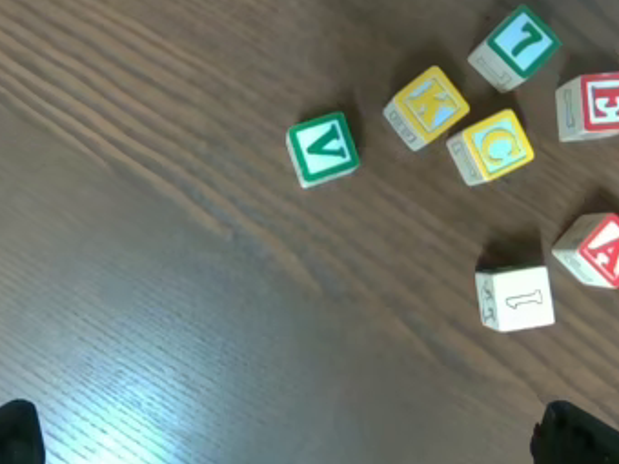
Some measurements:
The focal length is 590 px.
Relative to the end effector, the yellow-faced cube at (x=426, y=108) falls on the right.
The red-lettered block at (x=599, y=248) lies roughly 10.6 in from the fingertips.
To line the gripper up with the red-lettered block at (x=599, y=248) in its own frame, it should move 6.5 in right and 2.8 in down.
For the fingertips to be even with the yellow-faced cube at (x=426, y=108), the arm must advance 9.1 in.
